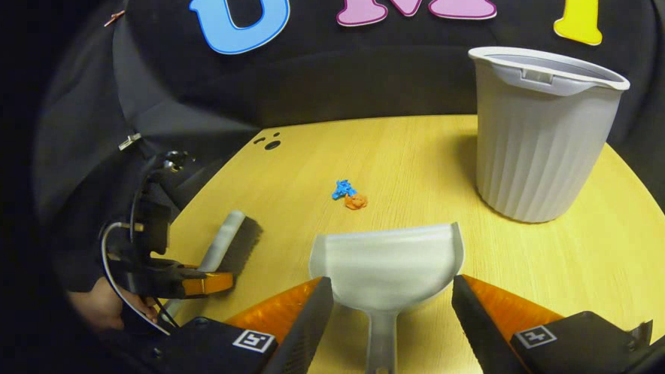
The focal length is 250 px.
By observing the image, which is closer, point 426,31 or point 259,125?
point 426,31

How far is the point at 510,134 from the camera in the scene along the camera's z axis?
213 mm

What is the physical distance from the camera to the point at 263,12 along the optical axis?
42.8 cm

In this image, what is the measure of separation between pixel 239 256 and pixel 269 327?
34.0 cm

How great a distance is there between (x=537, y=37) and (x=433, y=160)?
1.397ft

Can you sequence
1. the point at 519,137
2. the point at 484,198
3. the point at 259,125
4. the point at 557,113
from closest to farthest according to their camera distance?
the point at 557,113
the point at 519,137
the point at 484,198
the point at 259,125

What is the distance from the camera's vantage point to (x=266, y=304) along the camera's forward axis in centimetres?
11.3

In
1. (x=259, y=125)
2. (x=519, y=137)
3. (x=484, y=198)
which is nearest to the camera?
(x=519, y=137)

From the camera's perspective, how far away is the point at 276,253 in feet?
1.249

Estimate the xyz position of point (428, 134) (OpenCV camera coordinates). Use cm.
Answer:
(23.5, -15.0, 55.1)

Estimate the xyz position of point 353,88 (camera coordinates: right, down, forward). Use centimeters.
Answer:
(4.5, -28.7, 57.3)

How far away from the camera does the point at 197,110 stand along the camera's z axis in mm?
726

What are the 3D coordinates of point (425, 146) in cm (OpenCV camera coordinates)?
(21.0, -10.6, 51.3)

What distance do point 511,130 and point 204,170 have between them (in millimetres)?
944

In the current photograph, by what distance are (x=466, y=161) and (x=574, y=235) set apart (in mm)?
277

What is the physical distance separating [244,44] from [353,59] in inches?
12.06

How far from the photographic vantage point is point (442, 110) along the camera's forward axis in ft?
1.829

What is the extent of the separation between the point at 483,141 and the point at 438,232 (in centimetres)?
16.2

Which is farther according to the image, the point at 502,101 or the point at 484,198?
the point at 484,198

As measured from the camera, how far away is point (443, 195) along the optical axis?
38.2 centimetres

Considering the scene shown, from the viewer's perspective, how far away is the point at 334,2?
1.264ft

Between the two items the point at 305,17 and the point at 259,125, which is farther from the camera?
the point at 259,125

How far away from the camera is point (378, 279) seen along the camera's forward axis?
0.951 ft
